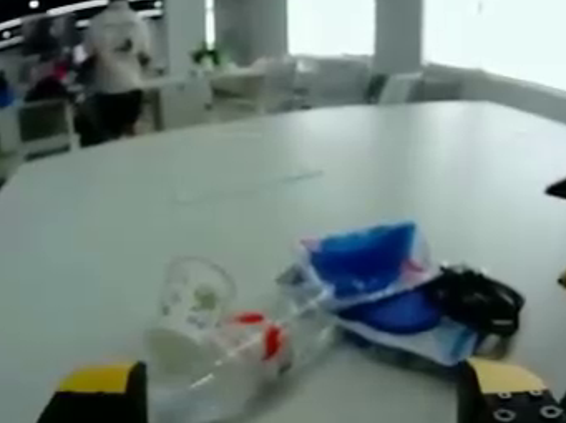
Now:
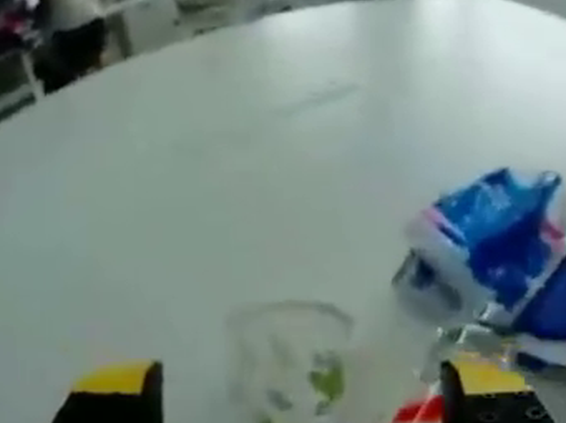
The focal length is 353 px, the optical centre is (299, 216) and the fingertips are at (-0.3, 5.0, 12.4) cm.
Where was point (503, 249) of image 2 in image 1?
[350, 266]
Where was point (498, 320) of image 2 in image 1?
[327, 304]
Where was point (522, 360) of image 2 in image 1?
[349, 336]
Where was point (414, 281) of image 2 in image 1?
[291, 282]
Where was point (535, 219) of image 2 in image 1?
[395, 255]
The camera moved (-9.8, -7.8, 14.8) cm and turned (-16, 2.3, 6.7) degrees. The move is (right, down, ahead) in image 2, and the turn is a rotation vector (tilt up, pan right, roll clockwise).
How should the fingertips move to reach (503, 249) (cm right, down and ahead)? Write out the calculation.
Match in image 1: (350, 266)
Lens distortion: too large to triangulate
Depth: about 20.7 cm
Right of the camera: about 13.6 cm
Down from the camera: about 2.2 cm
From the fingertips = (right, down, depth) - fingertips = (13.6, 2.2, 20.7) - (-0.3, 5.0, 12.4) = (13.9, -2.8, 8.3) cm
Is that point where the fingertips would close? no
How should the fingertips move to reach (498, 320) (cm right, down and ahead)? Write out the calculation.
Match in image 1: (327, 304)
Lens distortion: too large to triangulate
Depth: about 18.5 cm
Right of the camera: about 12.2 cm
Down from the camera: about 6.4 cm
From the fingertips = (right, down, depth) - fingertips = (12.2, 6.4, 18.5) - (-0.3, 5.0, 12.4) = (12.5, 1.4, 6.1) cm
Is that point where the fingertips would close? no
